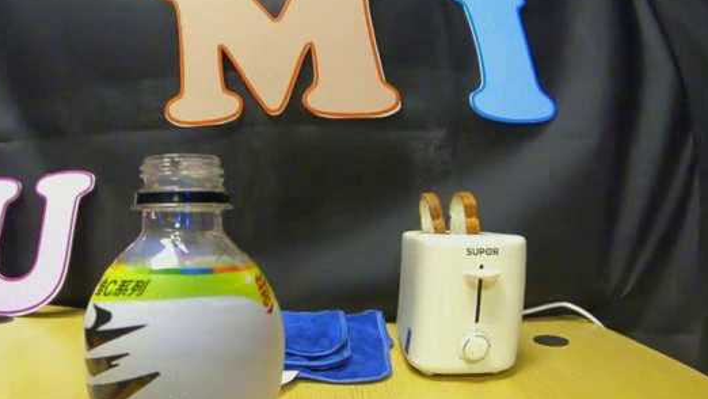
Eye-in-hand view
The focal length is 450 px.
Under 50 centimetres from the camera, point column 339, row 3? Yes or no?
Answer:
No.
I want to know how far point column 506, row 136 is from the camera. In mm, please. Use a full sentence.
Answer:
Measured from the camera, point column 506, row 136 is 772 millimetres away.
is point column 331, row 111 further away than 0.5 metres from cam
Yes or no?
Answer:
Yes.
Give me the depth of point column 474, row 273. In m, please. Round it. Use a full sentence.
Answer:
Point column 474, row 273 has a depth from the camera of 0.48 metres.
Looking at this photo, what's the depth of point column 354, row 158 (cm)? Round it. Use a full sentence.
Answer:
The camera is separated from point column 354, row 158 by 76 centimetres.
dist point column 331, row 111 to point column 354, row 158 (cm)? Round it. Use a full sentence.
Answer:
A string stretched from point column 331, row 111 to point column 354, row 158 would measure 10 centimetres.
